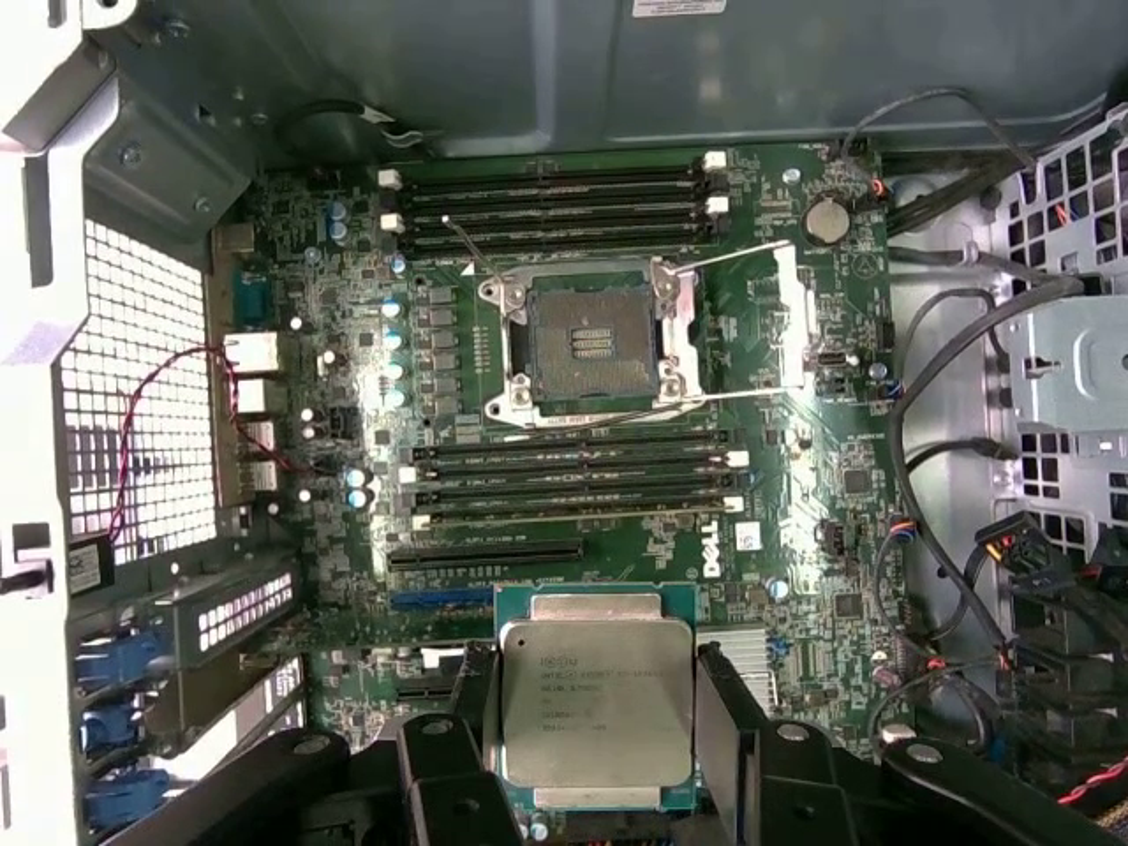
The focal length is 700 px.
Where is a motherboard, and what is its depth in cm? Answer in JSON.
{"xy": [801, 476], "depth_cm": 33.0}
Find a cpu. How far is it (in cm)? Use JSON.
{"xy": [598, 682], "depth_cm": 15.3}
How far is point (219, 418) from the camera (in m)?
0.297
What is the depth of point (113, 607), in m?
0.219
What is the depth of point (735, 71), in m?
0.268
